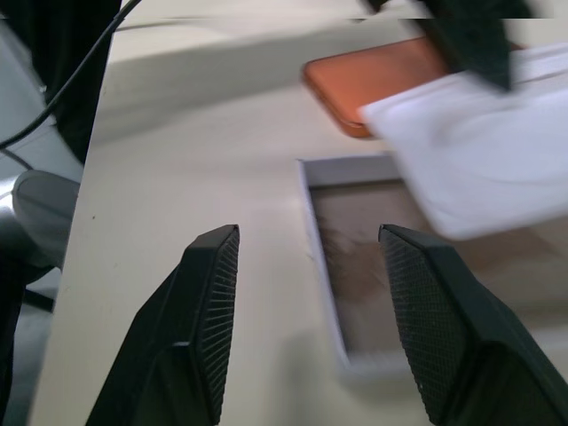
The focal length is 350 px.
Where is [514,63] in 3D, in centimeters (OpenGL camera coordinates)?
(9.8, 6.2, -14.5)

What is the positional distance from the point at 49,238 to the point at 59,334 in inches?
8.74

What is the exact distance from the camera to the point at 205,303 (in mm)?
64

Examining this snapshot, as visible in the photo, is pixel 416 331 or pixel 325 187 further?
pixel 325 187

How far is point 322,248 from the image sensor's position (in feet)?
0.49

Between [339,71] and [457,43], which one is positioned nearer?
[457,43]

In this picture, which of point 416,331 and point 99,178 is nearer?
point 416,331

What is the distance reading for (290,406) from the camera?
11.0cm

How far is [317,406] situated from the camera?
11.0cm

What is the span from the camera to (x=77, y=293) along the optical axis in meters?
0.15

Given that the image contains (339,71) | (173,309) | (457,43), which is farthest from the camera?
(339,71)

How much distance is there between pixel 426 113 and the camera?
0.16 m

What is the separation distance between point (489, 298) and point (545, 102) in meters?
0.13

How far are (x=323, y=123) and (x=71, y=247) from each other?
0.15 metres

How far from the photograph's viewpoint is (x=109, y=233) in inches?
6.63

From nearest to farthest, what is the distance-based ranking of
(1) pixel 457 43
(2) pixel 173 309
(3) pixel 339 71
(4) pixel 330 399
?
(2) pixel 173 309
(4) pixel 330 399
(1) pixel 457 43
(3) pixel 339 71

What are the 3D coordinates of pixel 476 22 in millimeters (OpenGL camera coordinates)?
(82, 79, -145)

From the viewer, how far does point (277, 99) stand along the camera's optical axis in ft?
0.79

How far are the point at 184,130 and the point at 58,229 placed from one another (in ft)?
0.64

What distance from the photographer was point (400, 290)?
3.41 inches

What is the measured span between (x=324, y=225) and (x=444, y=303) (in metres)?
0.10

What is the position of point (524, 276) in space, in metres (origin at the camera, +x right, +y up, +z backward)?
(0.095, -0.025, -0.136)

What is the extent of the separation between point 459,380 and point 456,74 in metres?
0.15
